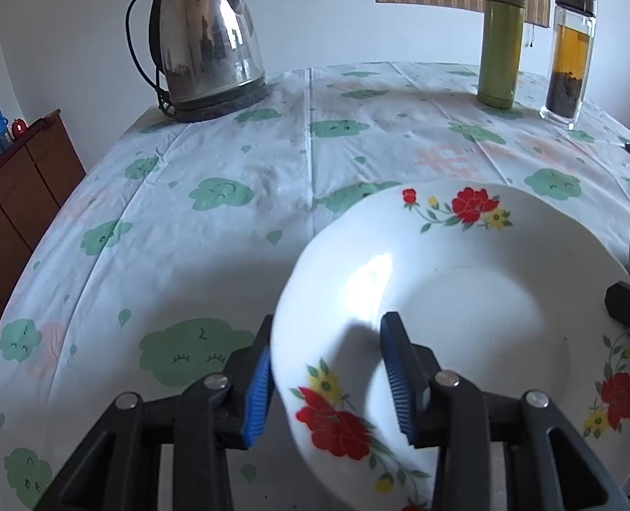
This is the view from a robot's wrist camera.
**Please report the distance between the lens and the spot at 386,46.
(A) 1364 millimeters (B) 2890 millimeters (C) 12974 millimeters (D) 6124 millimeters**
A

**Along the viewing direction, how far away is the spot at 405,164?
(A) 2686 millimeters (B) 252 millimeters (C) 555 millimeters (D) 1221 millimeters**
B

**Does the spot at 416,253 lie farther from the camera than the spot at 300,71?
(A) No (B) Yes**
A

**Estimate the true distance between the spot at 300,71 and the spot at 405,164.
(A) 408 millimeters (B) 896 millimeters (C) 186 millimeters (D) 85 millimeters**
A

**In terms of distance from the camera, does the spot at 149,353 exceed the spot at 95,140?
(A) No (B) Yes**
A

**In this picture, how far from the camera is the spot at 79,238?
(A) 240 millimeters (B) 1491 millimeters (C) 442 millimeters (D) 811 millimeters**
A

